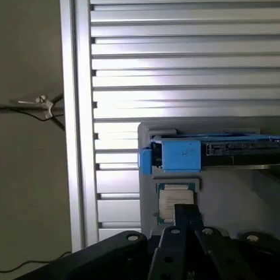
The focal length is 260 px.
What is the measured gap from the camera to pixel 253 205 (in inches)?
12.54

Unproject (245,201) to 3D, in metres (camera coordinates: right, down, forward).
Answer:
(0.135, 0.078, 0.319)

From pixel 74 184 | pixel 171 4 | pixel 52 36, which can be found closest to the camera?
pixel 171 4

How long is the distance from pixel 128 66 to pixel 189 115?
0.097 metres

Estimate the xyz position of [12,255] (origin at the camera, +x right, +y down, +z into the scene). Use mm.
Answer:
(-594, 542, 1266)

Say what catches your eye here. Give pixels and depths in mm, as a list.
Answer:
- cpu (168,198): 313 mm

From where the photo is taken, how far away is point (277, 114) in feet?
1.021

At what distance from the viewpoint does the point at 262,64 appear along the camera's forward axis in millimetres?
307

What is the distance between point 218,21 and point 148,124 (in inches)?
5.98

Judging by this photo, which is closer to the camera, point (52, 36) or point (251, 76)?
point (251, 76)

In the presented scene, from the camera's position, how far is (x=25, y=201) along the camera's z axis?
1.230 m

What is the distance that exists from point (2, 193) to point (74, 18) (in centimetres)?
113.5

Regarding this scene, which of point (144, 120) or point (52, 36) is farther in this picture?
point (52, 36)

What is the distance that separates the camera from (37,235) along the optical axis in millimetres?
1240

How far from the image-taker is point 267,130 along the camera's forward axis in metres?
0.312

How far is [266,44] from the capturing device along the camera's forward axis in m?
0.303

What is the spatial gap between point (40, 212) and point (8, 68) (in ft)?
2.150

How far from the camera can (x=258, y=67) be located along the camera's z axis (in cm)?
30.8
